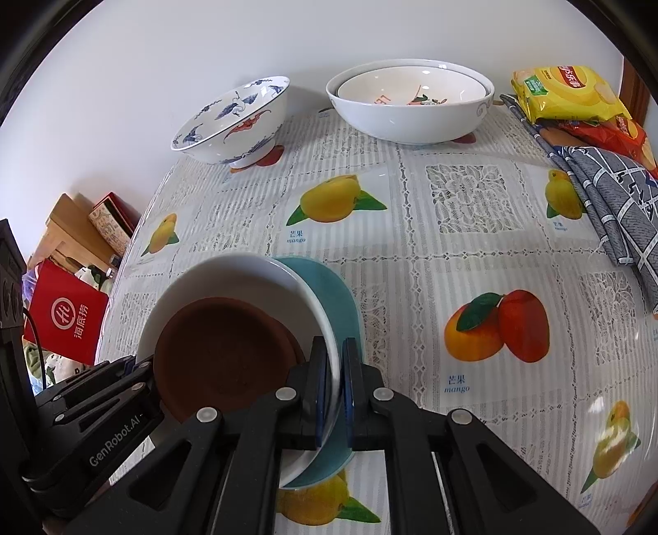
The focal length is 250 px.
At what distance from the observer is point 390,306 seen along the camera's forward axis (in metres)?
0.171

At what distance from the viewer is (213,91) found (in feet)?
1.005

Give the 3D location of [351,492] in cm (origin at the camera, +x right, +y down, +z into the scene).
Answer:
(1.0, 13.4, 11.9)

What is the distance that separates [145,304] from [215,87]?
1.186 ft

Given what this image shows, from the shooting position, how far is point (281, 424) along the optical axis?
6.7 cm

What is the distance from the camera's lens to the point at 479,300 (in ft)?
0.510

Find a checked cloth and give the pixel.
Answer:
(617, 198)

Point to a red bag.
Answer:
(66, 313)

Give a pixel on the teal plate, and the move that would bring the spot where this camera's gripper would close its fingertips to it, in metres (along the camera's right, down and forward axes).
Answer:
(333, 296), offset (-0.002, -0.027, 0.010)

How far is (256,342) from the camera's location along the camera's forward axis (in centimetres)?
11.8

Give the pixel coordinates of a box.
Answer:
(111,226)

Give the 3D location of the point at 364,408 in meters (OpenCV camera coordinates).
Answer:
(0.009, 0.041, 0.073)

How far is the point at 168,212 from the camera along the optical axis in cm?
31.1

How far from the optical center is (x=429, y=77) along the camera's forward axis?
0.814 feet

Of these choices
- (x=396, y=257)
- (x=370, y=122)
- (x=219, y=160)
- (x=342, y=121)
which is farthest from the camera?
(x=342, y=121)

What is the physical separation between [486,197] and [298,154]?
21.9 centimetres

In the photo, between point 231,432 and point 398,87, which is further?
point 398,87

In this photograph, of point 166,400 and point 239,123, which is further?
point 239,123

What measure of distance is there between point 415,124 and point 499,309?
0.563 ft

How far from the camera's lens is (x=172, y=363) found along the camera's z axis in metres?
0.102

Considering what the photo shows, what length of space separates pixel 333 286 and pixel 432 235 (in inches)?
3.85
